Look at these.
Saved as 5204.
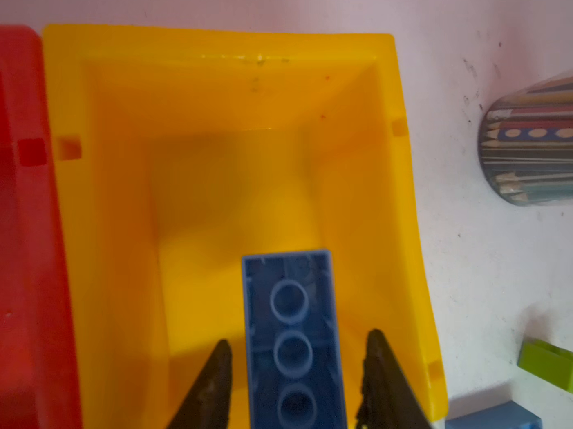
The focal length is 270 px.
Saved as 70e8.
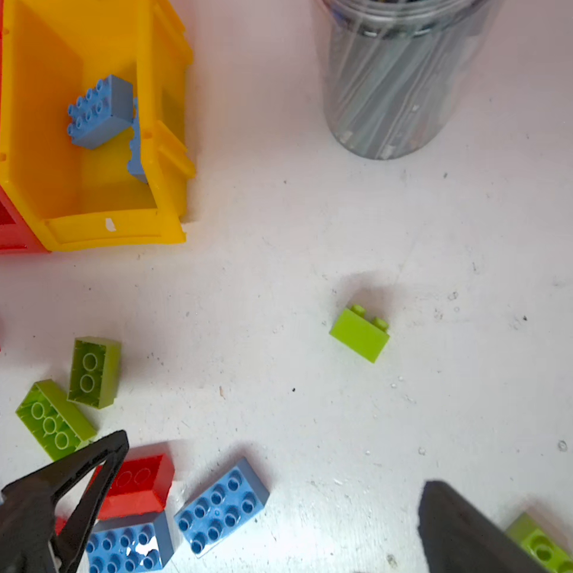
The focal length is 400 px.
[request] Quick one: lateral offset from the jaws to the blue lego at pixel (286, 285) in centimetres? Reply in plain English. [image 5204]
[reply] Looks like 0.6 cm right.
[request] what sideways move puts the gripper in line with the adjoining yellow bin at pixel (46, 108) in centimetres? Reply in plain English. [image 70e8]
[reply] 14.0 cm left, more or less.
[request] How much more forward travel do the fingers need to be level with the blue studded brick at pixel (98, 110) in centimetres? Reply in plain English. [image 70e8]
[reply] 25.9 cm from the fingertips.
